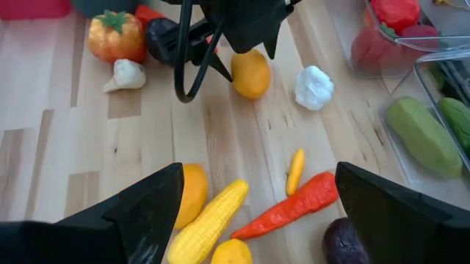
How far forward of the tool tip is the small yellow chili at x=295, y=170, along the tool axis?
7.1 inches forward.

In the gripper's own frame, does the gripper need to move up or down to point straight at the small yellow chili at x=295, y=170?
Down.

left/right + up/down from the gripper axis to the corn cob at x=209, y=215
1.6 inches left, 4.8 inches down.

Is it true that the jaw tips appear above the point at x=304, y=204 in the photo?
Yep.

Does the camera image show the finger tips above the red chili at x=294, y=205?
Yep.

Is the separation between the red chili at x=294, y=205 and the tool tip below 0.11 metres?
nope

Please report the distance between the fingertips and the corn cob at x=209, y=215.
6.9 inches.

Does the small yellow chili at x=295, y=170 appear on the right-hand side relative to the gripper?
yep

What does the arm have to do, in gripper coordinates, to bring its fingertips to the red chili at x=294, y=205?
2.2 inches right, 4.8 inches down, 5.3 inches forward.

